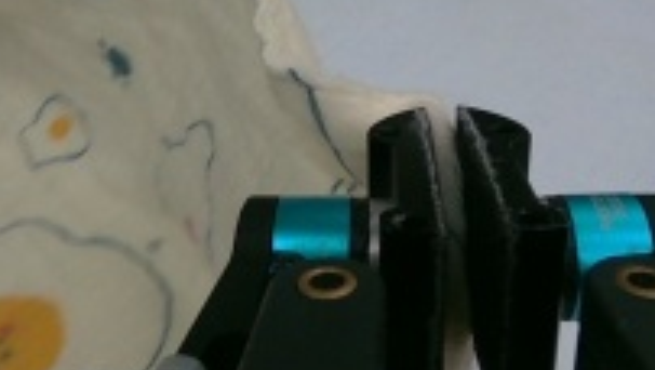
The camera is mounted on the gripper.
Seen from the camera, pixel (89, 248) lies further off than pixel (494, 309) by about 15.3 centimeters.
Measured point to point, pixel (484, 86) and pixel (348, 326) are 22.9 centimeters apart.
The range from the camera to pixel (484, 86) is 27.7 centimeters.
